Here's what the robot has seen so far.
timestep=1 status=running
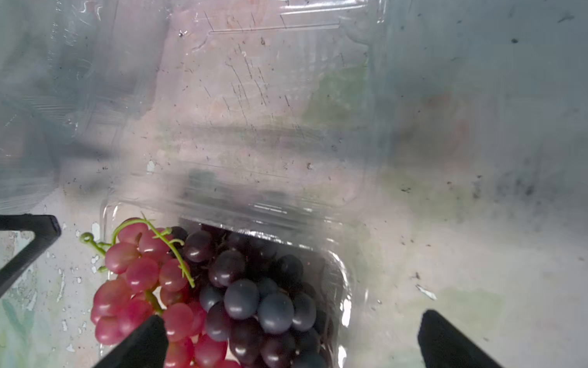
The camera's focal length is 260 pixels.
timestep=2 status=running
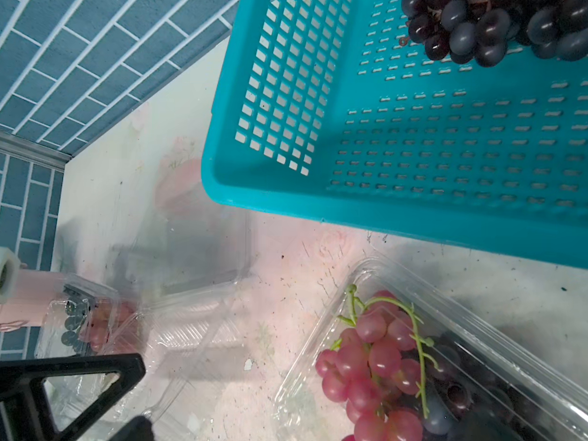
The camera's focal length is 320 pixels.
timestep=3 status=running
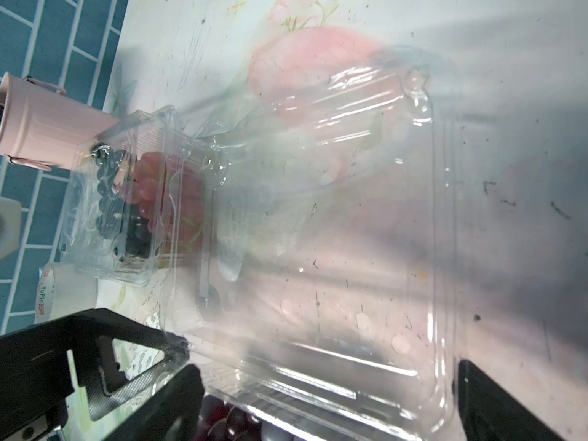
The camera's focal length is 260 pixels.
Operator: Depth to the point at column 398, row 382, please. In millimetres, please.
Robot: 140 mm.
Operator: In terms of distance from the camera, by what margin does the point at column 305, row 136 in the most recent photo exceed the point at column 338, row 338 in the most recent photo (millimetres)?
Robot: 40 mm.
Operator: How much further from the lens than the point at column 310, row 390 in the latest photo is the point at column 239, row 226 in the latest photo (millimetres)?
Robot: 64 mm.
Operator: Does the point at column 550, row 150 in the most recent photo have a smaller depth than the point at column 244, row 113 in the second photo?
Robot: Yes.
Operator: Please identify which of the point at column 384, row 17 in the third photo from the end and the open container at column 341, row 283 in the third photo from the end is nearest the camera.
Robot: The point at column 384, row 17 in the third photo from the end.
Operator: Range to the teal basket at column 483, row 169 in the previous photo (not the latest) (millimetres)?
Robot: 229 mm.
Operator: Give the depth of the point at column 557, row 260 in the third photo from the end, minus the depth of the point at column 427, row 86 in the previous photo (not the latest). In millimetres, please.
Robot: -127 mm.
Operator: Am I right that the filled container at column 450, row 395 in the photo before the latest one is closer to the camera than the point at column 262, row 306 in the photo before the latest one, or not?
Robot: Yes.
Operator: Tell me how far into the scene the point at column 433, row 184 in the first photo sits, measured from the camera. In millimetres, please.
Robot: 156 mm.
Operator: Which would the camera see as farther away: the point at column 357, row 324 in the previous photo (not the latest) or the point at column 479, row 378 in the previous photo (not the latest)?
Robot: The point at column 357, row 324 in the previous photo (not the latest).
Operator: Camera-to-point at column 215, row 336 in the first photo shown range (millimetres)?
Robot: 147 mm.
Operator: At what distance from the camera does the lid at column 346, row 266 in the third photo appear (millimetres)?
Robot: 168 mm.
